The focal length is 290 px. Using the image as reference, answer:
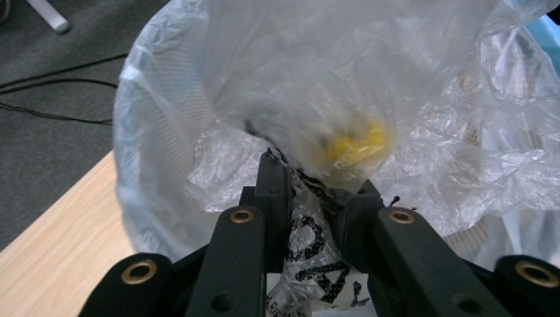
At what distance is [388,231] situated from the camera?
68 mm

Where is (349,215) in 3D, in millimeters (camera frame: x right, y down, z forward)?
(19, 16, 81)

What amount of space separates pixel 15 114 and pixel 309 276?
1.607 meters

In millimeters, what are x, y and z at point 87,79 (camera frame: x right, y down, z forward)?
(-839, -344, 1240)

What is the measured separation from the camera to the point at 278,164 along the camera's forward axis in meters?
0.103

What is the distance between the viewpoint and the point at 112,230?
397mm

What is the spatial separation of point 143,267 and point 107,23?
65.06 inches

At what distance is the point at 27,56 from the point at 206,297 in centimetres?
175.8

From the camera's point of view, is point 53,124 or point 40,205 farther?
point 53,124

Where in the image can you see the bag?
[344,85]

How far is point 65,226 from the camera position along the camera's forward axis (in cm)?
40.0

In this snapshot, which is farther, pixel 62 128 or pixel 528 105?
pixel 62 128

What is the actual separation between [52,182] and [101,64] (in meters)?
0.549

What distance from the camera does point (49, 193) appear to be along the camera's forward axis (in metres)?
1.085

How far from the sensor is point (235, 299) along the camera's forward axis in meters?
0.050

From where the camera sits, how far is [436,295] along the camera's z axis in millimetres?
50

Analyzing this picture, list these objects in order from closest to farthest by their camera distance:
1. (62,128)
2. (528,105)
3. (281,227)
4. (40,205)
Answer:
(281,227), (528,105), (40,205), (62,128)

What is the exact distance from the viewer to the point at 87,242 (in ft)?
1.287
